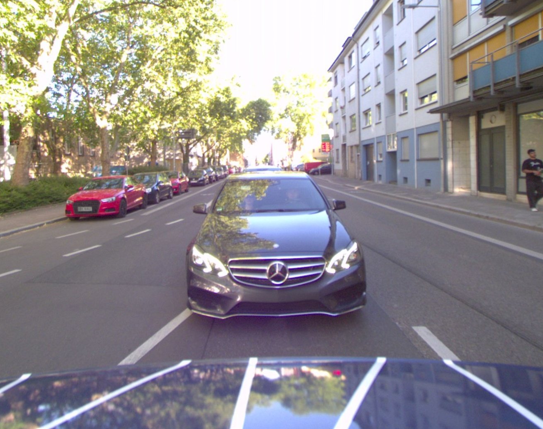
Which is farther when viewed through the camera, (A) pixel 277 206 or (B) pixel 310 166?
(B) pixel 310 166

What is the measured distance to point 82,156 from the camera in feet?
163

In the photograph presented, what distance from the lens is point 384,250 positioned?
7.48 metres

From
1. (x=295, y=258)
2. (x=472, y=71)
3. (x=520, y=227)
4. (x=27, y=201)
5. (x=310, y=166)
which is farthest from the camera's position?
(x=310, y=166)

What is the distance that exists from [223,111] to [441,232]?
2996cm

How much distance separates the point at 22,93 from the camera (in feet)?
40.4

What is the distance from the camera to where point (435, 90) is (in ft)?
60.4

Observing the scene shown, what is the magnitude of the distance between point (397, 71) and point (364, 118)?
848 centimetres

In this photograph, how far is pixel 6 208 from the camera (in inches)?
496

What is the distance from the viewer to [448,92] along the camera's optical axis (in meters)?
17.0

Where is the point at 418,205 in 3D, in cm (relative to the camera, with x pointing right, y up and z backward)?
(583, 41, -1554)

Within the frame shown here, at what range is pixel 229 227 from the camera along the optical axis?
4.63m

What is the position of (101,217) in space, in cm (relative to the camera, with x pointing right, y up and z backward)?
(-533, -6, -1163)

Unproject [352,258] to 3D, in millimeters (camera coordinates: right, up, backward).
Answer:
(799, -421, -3917)

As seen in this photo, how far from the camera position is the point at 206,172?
3291cm

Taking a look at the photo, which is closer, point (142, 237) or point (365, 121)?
point (142, 237)

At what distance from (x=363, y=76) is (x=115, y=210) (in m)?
25.3

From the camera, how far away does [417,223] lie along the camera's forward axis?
10.8 m

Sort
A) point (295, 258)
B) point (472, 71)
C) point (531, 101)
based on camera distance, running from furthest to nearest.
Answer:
1. point (472, 71)
2. point (531, 101)
3. point (295, 258)

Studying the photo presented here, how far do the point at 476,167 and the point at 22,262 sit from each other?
1557 centimetres

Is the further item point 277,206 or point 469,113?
point 469,113

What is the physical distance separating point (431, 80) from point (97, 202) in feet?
54.4

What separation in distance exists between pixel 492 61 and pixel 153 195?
576 inches
